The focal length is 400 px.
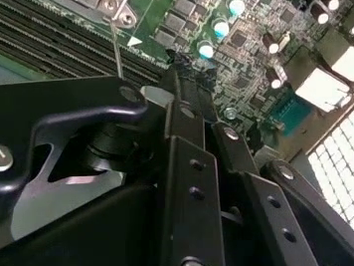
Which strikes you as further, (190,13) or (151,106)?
(190,13)

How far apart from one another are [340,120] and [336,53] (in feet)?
0.111

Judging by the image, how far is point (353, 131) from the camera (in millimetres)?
195

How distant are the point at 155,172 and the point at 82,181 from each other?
0.024 m

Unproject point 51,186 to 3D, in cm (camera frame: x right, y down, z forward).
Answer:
(-3.1, 1.3, 9.8)

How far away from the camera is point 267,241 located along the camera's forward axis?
0.267ft

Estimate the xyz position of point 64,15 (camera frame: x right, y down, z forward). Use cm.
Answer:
(-6.1, -6.4, 20.8)

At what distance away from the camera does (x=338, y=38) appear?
0.202 metres

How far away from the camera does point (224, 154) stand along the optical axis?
0.370ft

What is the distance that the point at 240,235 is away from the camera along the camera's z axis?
0.089m

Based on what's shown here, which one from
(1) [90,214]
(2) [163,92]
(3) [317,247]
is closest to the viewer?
(1) [90,214]

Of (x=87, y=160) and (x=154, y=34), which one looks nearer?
(x=87, y=160)

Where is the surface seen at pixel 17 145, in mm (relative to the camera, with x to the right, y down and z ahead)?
(-31, 2, 76)

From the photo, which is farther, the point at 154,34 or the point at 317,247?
the point at 154,34

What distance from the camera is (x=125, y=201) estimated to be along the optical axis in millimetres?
82

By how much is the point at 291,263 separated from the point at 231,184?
0.031m

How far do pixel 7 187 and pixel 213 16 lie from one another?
16.5 centimetres

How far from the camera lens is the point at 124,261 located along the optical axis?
69 mm

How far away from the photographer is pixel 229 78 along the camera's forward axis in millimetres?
231

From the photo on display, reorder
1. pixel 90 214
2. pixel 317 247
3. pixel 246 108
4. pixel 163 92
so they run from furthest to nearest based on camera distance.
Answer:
pixel 246 108 > pixel 163 92 > pixel 317 247 > pixel 90 214

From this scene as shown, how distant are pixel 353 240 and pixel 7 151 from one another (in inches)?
3.30

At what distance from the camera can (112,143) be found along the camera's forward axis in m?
0.108

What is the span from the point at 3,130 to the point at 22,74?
164mm
